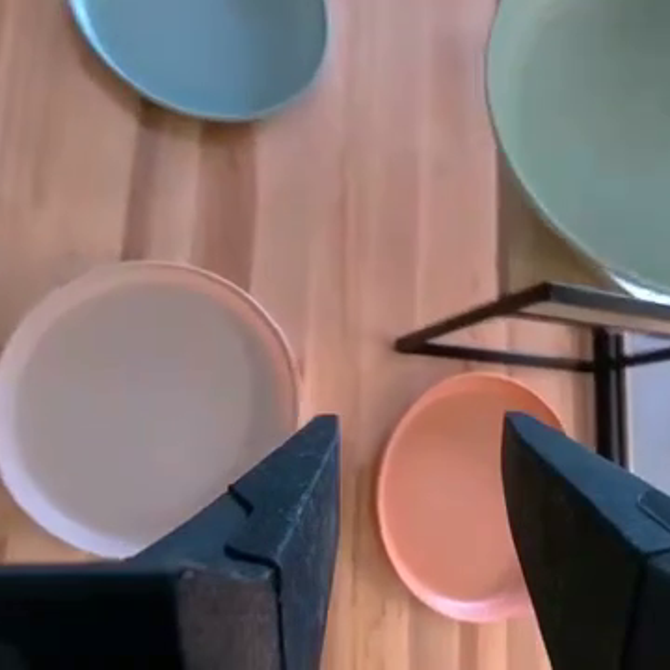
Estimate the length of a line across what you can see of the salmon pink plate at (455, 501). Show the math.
Physical size ~ 18.6 cm
Opposite edges: (442, 615), (481, 372)
Size in the image = sqrt((481 - 442)**2 + (615 - 372)**2) = 246 px
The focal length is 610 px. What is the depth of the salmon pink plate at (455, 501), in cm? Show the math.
Distance from the camera = focal length * physical size / size in the image = 610 * 18.6 / 246 = 46.1 cm
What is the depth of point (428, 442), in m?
0.474
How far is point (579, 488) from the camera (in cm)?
7.6
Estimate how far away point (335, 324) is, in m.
0.457
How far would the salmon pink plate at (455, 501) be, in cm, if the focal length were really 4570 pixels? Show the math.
Distance from the camera = focal length * physical size / size in the image = 4570 * 18.6 / 246 = 345.5 cm
